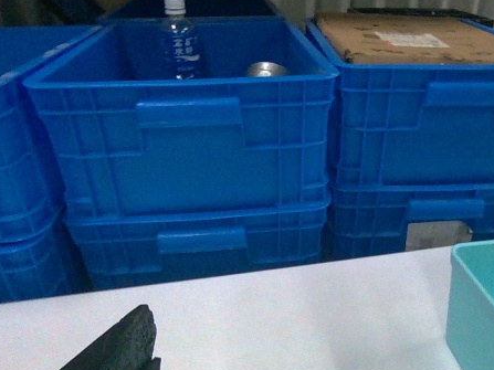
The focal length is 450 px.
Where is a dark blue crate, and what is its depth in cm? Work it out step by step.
Location: (153, 249)
Endpoints: (83, 253), (321, 236)
Size in the image = √((321 − 83)² + (253 − 236)²) = 239 px
Physical size ≈ 29.2 cm
Distance from the camera = focal length × physical size ÷ size in the image = 450 × 29.2 ÷ 239 = 55.0 cm
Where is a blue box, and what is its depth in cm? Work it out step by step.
Location: (150, 144)
Endpoints: (47, 125), (328, 107)
Size in the image = √((328 − 47)² + (125 − 107)²) = 282 px
Physical size ≈ 29.2 cm
Distance from the camera = focal length × physical size ÷ size in the image = 450 × 29.2 ÷ 282 = 46.6 cm
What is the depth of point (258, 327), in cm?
44.5
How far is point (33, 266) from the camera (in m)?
0.48
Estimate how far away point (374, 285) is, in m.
0.50
